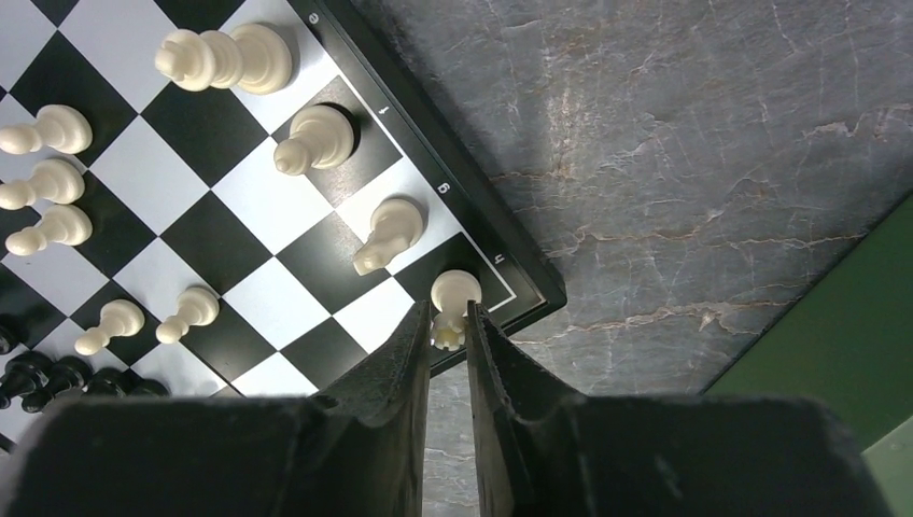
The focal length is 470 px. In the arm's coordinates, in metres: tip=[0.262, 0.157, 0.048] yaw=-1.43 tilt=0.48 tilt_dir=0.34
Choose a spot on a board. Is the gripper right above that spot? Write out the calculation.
Board: at (242, 231)
Spot straight below the gripper: (449, 308)
Error right in the picture: about -0.077 m
Error up in the picture: about 0.019 m
Picture right, in the arm's axes = (cos(yaw), sin(yaw)) = (cos(-1.43), sin(-1.43)) = (0.140, -0.990)
Picture up, in the arm's axes = (-sin(yaw), cos(yaw)) = (0.990, 0.140)
Move = error right * picture right + error up * picture up = -0.077 * (0.140, -0.990) + 0.019 * (0.990, 0.140) = (0.008, 0.079) m
Goal = tip + move = (0.262, 0.157) + (0.008, 0.079) = (0.270, 0.236) m
Length of the move = sqrt(0.008^2 + 0.079^2) = 0.079 m
Lined up (within 0.02 m)? 0.079 >= 0.02, so no
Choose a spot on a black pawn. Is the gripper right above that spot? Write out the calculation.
Black pawn: at (71, 372)
Spot straight below the gripper: (449, 308)
Error right in the picture: about -0.167 m
Error up in the picture: about -0.047 m
Picture right, in the arm's axes = (cos(yaw), sin(yaw)) = (cos(-1.43), sin(-1.43)) = (0.140, -0.990)
Picture up, in the arm's axes = (-sin(yaw), cos(yaw)) = (0.990, 0.140)
Move = error right * picture right + error up * picture up = -0.167 * (0.140, -0.990) + (-0.047) * (0.990, 0.140) = (-0.070, 0.159) m
Goal = tip + move = (0.262, 0.157) + (-0.070, 0.159) = (0.192, 0.316) m
Length of the move = sqrt((-0.070)^2 + 0.159^2) = 0.174 m
Lined up (within 0.02 m)? 0.174 >= 0.02, so no
